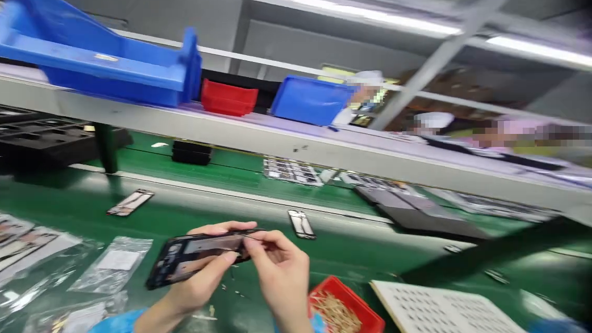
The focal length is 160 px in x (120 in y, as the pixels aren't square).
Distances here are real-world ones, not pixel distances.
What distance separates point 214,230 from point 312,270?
0.47 metres

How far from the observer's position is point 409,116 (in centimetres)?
344.3

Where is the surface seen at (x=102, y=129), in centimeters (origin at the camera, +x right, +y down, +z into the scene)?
(-68.4, -18.7, 40.2)

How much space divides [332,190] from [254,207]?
1.902ft

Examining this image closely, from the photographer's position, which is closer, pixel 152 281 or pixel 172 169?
pixel 152 281

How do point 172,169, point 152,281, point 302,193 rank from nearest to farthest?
point 152,281, point 172,169, point 302,193

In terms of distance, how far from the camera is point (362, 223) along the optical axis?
2.977ft

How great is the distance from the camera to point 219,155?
95.6cm

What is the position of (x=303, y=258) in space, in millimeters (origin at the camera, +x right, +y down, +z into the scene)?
(10, 173, 242)

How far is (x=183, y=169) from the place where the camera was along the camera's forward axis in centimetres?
74.5

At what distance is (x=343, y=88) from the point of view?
0.52m

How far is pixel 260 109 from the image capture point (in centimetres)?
56.0

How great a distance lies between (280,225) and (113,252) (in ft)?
1.76

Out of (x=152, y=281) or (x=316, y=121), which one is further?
(x=316, y=121)

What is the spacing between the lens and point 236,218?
0.59 metres

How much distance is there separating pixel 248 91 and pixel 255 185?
0.66m

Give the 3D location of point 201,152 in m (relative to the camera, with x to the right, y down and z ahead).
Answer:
(-0.502, -0.106, 0.791)

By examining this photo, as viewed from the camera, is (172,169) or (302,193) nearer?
(172,169)

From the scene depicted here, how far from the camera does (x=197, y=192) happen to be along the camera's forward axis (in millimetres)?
641

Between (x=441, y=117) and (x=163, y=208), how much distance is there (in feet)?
6.62

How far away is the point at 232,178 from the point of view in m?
0.86

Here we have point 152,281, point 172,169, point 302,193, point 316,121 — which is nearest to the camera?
point 152,281

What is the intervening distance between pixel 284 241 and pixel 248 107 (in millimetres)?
328
